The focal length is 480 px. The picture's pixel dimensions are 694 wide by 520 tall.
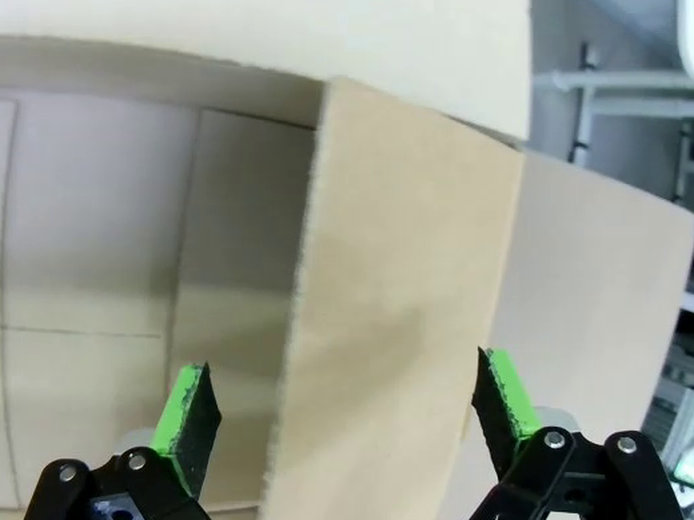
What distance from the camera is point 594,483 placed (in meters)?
0.090

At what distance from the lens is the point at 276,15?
0.145m

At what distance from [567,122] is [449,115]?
5.371 feet

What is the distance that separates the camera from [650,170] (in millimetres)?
1863

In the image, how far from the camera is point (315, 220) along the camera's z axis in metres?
0.135

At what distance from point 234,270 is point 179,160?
0.066 m

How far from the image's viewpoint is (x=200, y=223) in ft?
0.810

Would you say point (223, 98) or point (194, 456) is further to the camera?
point (223, 98)

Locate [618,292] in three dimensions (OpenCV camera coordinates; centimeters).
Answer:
(28.0, 3.3, 44.7)

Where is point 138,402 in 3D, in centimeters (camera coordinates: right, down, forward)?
(-11.8, 8.1, 25.2)

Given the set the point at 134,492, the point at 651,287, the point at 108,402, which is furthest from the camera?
the point at 651,287

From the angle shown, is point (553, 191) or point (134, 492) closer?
point (134, 492)

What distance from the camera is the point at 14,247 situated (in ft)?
0.675

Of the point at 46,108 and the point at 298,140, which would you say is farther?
the point at 298,140

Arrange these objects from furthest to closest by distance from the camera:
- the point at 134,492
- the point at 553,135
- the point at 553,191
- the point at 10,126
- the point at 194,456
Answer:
the point at 553,135, the point at 553,191, the point at 10,126, the point at 194,456, the point at 134,492

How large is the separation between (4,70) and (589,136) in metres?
1.827

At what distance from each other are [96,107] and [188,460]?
18.2 cm

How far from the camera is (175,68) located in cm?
15.4

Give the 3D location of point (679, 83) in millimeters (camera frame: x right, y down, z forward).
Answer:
(608, -319, 698)

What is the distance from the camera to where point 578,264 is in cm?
40.4

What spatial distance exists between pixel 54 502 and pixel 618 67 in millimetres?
2164

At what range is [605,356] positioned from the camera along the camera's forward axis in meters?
0.461

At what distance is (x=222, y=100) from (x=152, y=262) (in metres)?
0.092
